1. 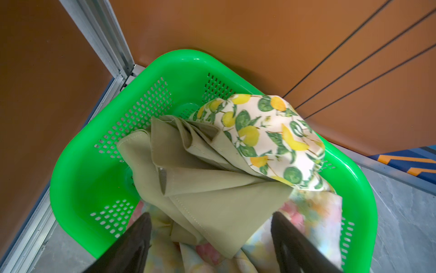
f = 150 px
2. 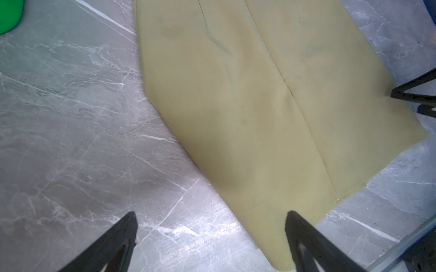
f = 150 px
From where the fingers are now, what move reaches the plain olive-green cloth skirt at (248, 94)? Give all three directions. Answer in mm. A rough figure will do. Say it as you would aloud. right by fifty-one millimetres, up by thirty-eight millimetres and forward by one hundred forty-seven millimetres
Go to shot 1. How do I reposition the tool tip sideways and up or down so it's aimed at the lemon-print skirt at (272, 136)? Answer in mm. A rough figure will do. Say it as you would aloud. right by sixty-one millimetres and up by sixteen millimetres
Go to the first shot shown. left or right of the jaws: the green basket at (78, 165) left
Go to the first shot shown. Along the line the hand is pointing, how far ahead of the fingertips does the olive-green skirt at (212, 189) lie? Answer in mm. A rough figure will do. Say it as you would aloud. sixty-six millimetres
